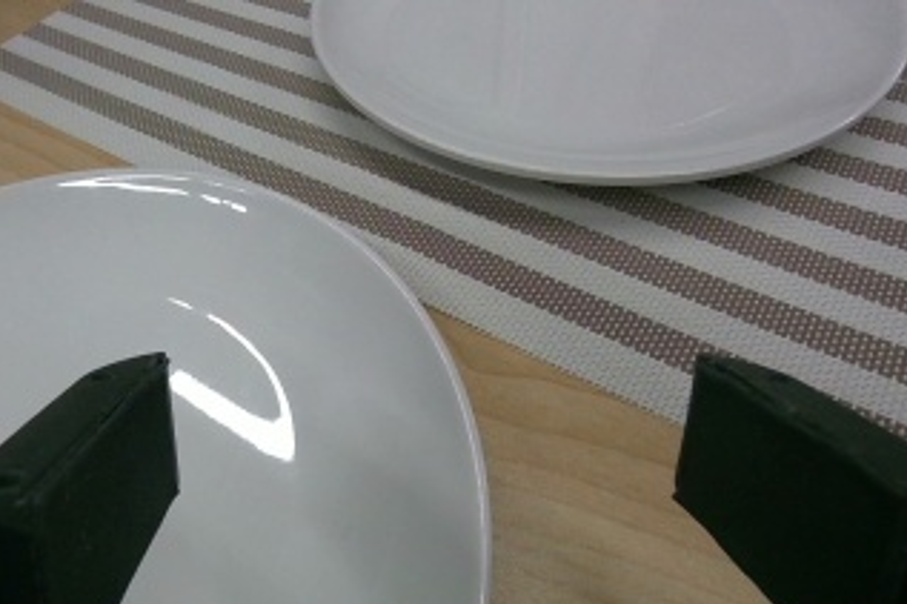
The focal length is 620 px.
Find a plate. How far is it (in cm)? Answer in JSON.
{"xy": [587, 93], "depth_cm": 21.2}
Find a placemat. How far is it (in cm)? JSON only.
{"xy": [796, 264], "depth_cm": 16.9}
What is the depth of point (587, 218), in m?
0.186
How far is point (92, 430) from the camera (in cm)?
7.0
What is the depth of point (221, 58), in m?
0.253
